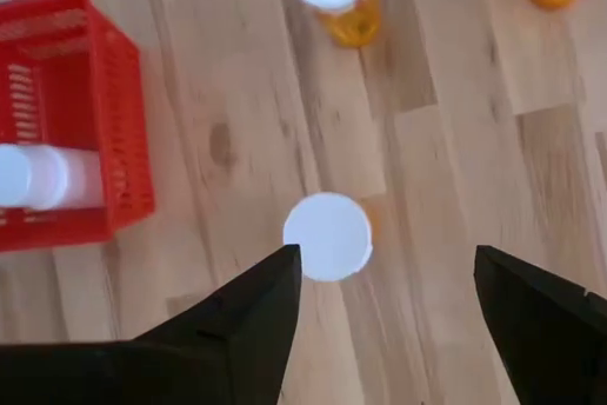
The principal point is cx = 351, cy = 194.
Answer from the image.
With axes x right, y down, z forward, give the vector in centimeters that goes from the camera to the small cylindrical pill bottle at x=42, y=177.
(-18.3, -1.0, 21.9)

